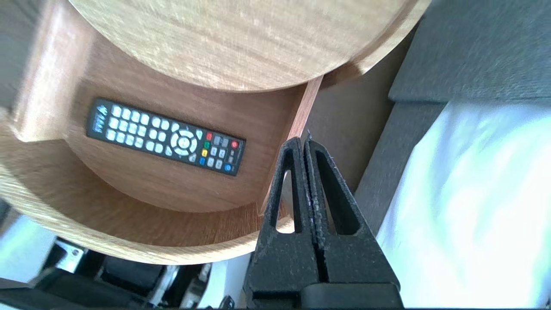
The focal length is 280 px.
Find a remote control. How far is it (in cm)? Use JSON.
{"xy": [123, 125], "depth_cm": 33.1}
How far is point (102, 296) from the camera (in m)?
0.396
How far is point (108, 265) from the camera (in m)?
0.643
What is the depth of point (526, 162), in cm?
36.2
